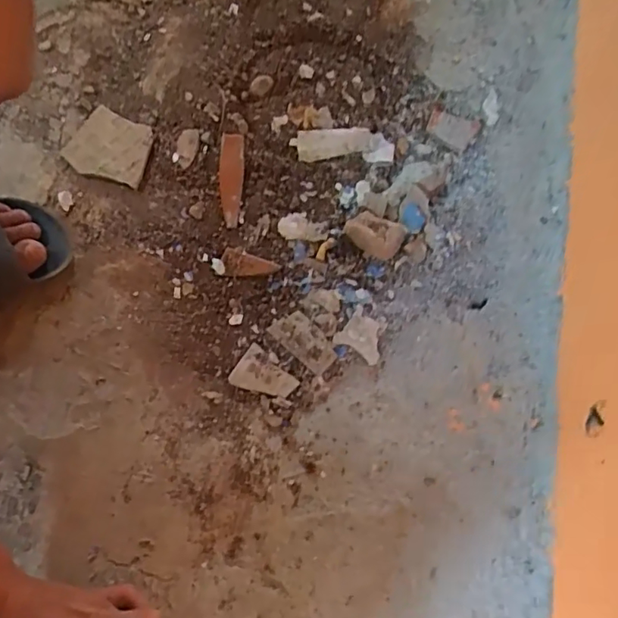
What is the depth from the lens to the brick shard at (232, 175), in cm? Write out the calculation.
Opposite edges: (232, 133), (228, 228)
Actual size across the line of sight ≈ 9.7 cm
Apparent size = √((232 − 228)² + (228 − 133)²) = 95 px
Focal length ≈ 540 px
Distance from the camera = focal length × actual size / apparent size = 540 × 9.7 / 95 = 55.1 cm
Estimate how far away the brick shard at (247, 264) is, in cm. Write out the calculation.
Opposite edges: (221, 261), (280, 266)
Actual size across the line of sight ≈ 5.8 cm
Apparent size = √((280 − 221)² + (266 − 261)²) = 59 px
Distance from the camera = focal length × actual size / apparent size = 540 × 5.8 / 59 = 53.1 cm
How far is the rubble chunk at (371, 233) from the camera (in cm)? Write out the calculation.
Opposite edges: (345, 223), (401, 246)
Actual size across the line of sight ≈ 5.9 cm
Apparent size = √((401 − 345)² + (246 − 223)²) = 61 px
Distance from the camera = focal length × actual size / apparent size = 540 × 5.9 / 61 = 52.2 cm
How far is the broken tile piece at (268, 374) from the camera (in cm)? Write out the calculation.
Opposite edges: (241, 357), (287, 398)
Actual size across the line of sight ≈ 5.8 cm
Apparent size = √((287 − 241)² + (398 − 357)²) = 62 px
Distance from the camera = focal length × actual size / apparent size = 540 × 5.8 / 62 = 50.5 cm
